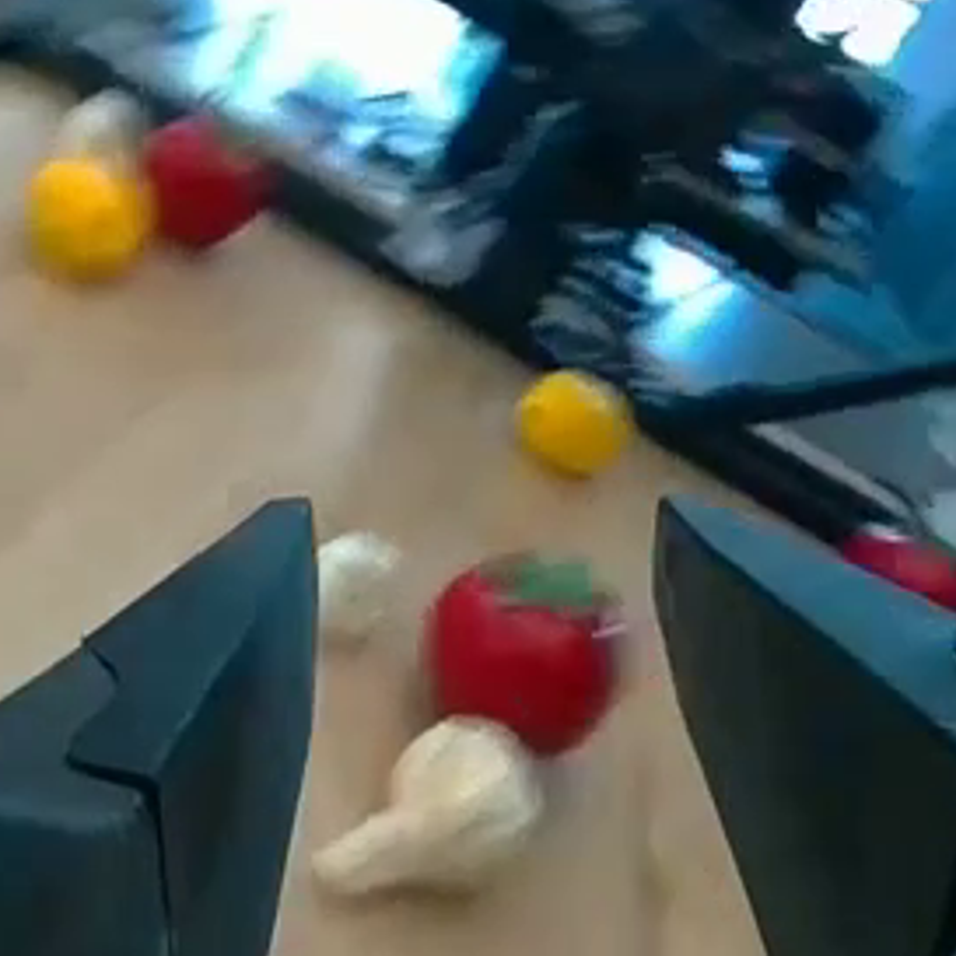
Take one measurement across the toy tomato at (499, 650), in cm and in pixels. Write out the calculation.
Real size: about 6.3 cm
Edges: (429, 643), (617, 663)
Apparent size = sqrt((617 - 429)^2 + (663 - 643)^2) = 189 px
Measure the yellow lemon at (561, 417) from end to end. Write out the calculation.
Real size: about 6.2 cm
Edges: (524, 399), (622, 447)
Apparent size = sqrt((622 - 524)^2 + (447 - 399)^2) = 109 px
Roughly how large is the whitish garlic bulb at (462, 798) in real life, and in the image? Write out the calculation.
Real size: about 5.6 cm
Edges: (389, 886), (513, 739)
Apparent size = sqrt((513 - 389)^2 + (886 - 739)^2) = 192 px
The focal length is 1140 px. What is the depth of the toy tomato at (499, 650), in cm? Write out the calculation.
Depth = focal length * real size / apparent size = 1140 * 6.3 / 189 = 38.0 cm
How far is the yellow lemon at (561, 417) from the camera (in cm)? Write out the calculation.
Depth = focal length * real size / apparent size = 1140 * 6.2 / 109 = 64.8 cm
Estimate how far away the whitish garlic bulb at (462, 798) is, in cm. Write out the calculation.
Depth = focal length * real size / apparent size = 1140 * 5.6 / 192 = 33.2 cm
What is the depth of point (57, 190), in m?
0.531
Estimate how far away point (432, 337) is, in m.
0.700
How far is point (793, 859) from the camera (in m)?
0.080
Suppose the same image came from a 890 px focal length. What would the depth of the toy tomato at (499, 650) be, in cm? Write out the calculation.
Depth = focal length * real size / apparent size = 890 * 6.3 / 189 = 29.7 cm
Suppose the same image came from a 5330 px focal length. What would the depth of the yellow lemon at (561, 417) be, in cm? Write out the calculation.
Depth = focal length * real size / apparent size = 5330 * 6.2 / 109 = 303.2 cm
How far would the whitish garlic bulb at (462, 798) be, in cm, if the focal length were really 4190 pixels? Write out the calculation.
Depth = focal length * real size / apparent size = 4190 * 5.6 / 192 = 122.2 cm
